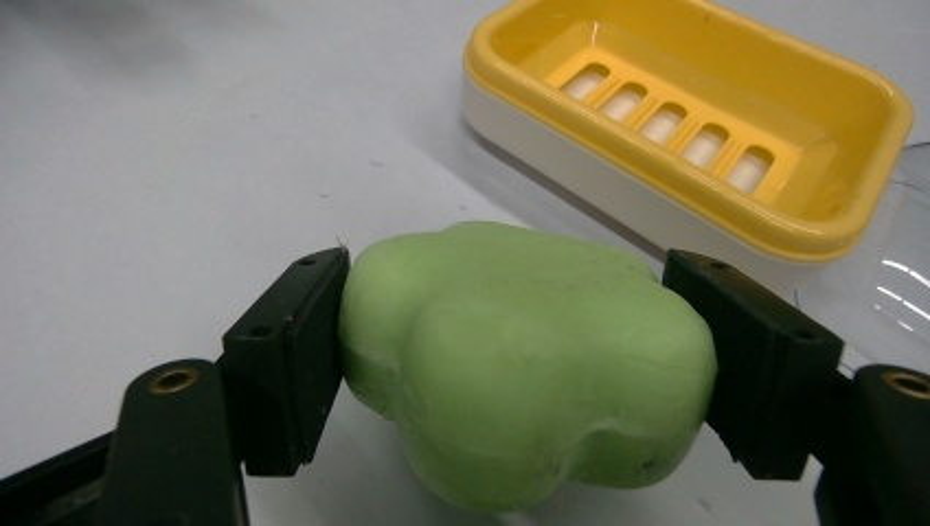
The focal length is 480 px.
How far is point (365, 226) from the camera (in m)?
0.16
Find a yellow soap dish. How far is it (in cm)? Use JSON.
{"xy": [711, 128], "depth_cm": 17.9}
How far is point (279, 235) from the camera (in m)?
0.15
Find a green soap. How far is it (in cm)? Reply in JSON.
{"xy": [527, 353], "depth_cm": 6.3}
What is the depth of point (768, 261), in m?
0.12
